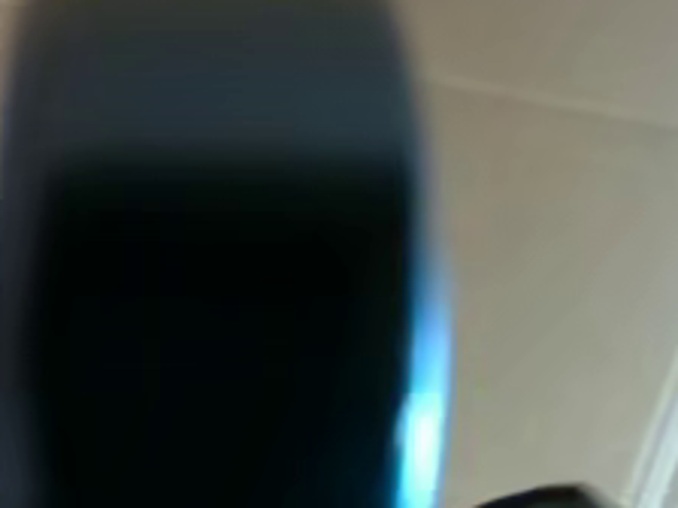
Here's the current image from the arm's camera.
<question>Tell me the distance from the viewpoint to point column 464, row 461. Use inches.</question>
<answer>40 inches</answer>
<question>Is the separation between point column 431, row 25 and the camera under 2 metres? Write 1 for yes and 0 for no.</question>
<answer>1</answer>
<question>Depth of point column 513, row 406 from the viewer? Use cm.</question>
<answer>99 centimetres</answer>
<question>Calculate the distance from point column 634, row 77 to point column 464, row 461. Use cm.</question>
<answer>38 centimetres</answer>
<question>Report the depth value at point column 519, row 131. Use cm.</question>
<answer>96 centimetres</answer>
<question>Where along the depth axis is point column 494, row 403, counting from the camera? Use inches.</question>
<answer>39 inches</answer>
